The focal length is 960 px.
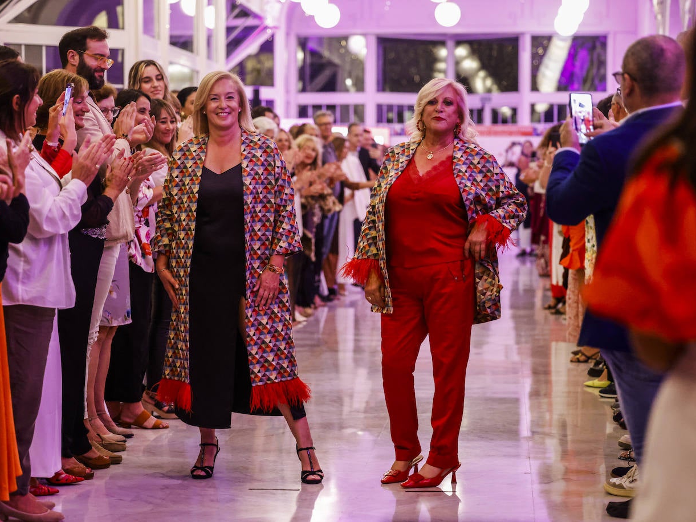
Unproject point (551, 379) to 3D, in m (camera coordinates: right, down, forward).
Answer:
(1.30, 0.76, 6.20)

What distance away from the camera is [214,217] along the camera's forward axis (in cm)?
395

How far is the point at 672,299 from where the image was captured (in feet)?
5.00

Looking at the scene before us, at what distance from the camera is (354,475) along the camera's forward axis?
4.02 m

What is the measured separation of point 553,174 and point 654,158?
4.21 feet

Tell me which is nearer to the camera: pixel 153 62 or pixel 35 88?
pixel 35 88

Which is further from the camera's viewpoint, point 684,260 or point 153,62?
point 153,62

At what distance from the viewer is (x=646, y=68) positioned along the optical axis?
103 inches

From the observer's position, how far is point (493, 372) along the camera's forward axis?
6.47 meters

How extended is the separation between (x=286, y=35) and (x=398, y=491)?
2033 cm

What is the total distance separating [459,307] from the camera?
3878 millimetres

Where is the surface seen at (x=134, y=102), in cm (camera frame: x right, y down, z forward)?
(-101, -74, 452)

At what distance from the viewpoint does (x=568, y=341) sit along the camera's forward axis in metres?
7.57

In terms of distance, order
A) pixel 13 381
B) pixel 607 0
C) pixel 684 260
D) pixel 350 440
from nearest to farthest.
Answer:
pixel 684 260 → pixel 13 381 → pixel 350 440 → pixel 607 0

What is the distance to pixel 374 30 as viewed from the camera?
23.3m

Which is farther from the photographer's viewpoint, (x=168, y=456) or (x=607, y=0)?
(x=607, y=0)

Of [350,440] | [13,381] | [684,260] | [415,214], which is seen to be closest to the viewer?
[684,260]

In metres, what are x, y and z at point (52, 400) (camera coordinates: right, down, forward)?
(-1.12, 0.53, 3.63)

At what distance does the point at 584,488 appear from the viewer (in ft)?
12.6

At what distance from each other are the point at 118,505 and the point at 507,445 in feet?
6.11

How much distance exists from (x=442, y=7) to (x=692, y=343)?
16.4 metres

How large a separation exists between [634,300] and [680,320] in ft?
0.26

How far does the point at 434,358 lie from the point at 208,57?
10.8 metres
